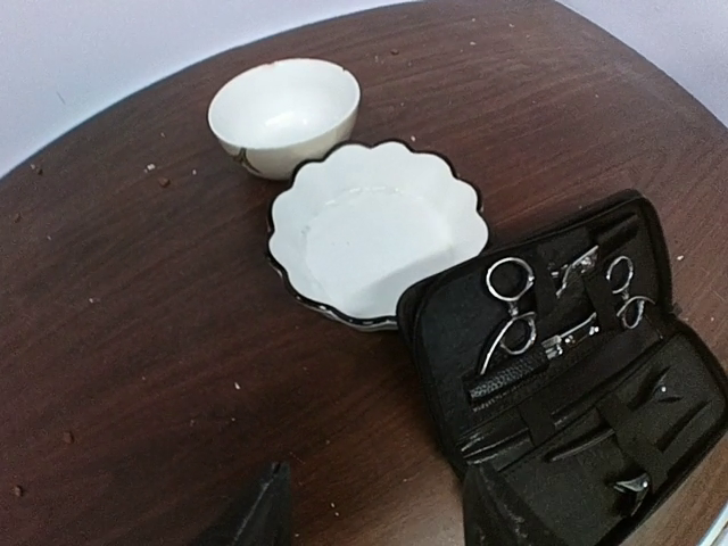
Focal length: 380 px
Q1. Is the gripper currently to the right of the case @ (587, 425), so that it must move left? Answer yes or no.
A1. No.

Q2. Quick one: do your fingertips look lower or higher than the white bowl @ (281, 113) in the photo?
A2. Lower.

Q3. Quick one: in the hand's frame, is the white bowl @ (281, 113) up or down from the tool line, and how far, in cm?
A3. 9.7 centimeters up.

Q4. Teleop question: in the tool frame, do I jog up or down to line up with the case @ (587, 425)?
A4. Down.

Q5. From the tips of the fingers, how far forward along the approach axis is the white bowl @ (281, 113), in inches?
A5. Around 10.9 inches.

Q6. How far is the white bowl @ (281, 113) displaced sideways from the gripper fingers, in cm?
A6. 8.4 centimeters left.

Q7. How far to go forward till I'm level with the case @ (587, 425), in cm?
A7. Around 8.8 centimeters.

